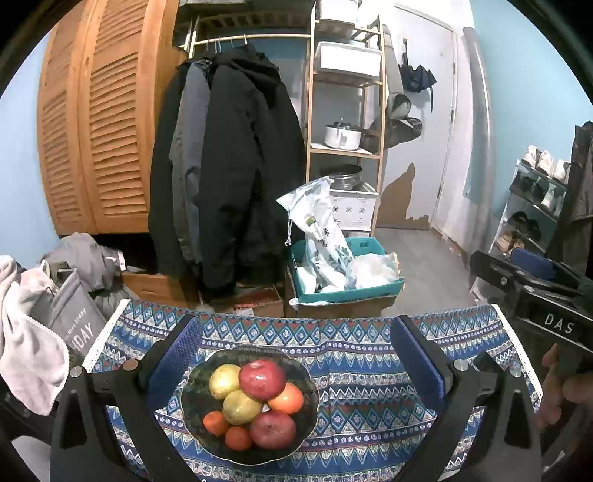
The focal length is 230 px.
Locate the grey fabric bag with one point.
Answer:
(76, 324)

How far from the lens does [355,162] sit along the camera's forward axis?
1.064 m

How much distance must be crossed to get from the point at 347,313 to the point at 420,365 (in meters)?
0.652

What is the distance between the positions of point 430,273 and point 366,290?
37.03 inches

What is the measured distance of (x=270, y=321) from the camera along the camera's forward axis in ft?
1.668

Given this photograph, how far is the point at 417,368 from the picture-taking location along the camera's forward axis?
0.250ft

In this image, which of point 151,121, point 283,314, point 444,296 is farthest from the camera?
point 444,296

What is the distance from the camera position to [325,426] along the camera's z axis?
30.6cm

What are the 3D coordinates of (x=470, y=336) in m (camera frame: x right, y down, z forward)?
(0.486, 0.240, 0.458)

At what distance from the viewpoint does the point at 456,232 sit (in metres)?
1.583

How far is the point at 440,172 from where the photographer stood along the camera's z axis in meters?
1.577

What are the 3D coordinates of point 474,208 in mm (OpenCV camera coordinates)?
(1414, -325, 1364)

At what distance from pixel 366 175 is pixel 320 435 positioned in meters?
1.158

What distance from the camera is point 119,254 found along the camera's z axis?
2.708 feet

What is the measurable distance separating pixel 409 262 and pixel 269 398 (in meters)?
1.406

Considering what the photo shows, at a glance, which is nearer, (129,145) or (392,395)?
(392,395)

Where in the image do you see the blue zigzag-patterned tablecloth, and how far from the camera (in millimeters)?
(355,374), 392 millimeters

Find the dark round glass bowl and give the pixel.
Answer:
[249, 450]

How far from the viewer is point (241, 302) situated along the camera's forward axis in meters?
0.873

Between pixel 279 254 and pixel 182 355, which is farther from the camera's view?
pixel 279 254
